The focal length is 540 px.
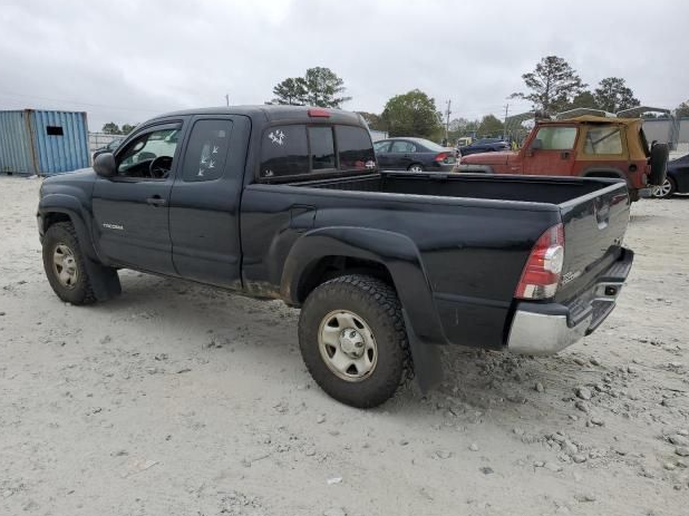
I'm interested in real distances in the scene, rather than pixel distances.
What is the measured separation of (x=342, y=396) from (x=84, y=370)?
1930mm

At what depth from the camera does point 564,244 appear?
103 inches

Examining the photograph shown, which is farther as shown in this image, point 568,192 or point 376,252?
point 568,192

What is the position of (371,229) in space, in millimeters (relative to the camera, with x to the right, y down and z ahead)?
(154, -163, 3045)

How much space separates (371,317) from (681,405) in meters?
1.98

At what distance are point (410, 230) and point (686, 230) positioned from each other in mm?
8228

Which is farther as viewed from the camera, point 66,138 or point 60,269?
point 66,138

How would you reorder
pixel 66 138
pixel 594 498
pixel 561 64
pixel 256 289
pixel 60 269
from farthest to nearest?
pixel 561 64
pixel 66 138
pixel 60 269
pixel 256 289
pixel 594 498

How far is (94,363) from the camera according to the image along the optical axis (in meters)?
3.98

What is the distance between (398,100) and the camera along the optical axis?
6197cm

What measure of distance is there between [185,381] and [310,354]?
0.95 m

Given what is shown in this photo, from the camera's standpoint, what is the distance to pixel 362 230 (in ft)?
10.1

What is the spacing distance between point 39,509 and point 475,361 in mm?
2797

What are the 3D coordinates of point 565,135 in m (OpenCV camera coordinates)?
(4.00, -2.22, 9.79)

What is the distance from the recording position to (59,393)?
3526 millimetres

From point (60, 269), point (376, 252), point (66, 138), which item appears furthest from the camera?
point (66, 138)

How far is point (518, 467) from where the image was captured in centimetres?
276

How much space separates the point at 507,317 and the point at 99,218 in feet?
11.9

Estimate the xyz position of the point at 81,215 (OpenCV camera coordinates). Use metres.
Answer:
(-2.35, -0.38, 4.84)

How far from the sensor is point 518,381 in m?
3.65

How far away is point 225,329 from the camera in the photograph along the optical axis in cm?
464

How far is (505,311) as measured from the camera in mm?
2673

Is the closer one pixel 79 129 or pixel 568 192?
pixel 568 192
